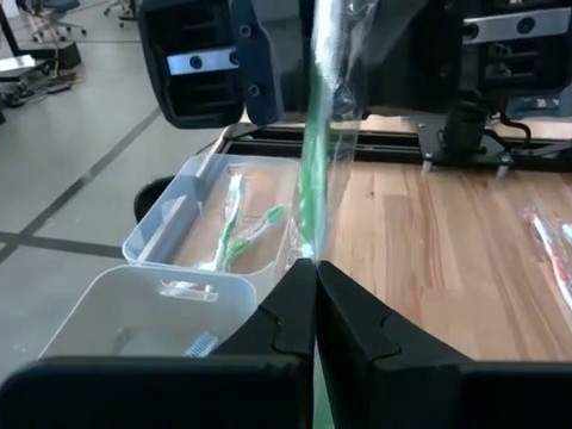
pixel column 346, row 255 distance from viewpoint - 1.5ft
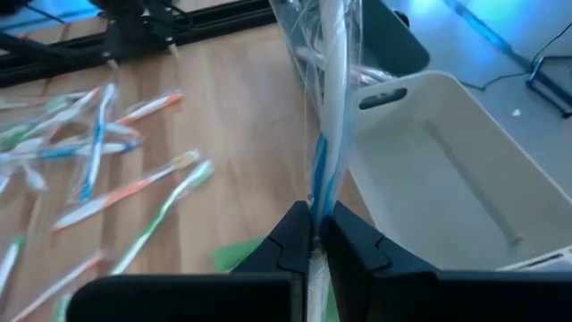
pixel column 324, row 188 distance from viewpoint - 0.3ft
